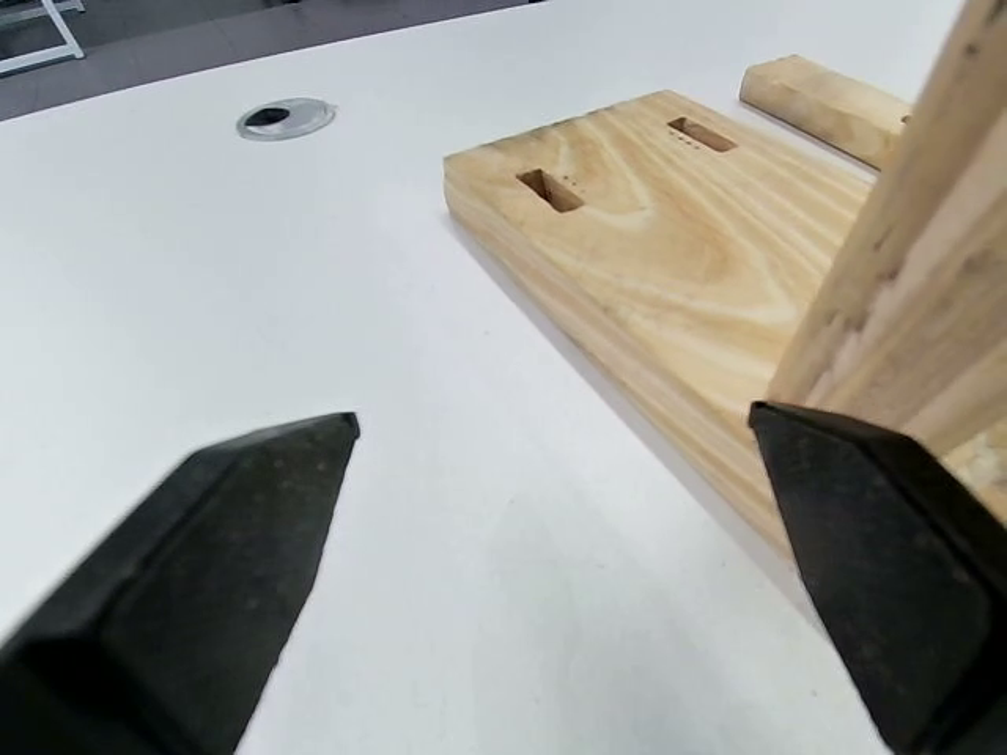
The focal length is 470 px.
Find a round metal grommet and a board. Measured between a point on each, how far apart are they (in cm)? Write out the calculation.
Round metal grommet: pixel (285, 118), depth ≈ 31.1 cm
Board: pixel (672, 235), depth ≈ 19.7 cm
Offset in the image plane ≈ 24.4 cm
Depth offset = 31.1 − 19.7 = 11.4 cm
Distance = √(offset in the image plane² + depth offset²) = √(24.4² + 11.4²) = 26.9 cm
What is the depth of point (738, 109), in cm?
31.8
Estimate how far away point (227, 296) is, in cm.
21.0
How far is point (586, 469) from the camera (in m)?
0.161
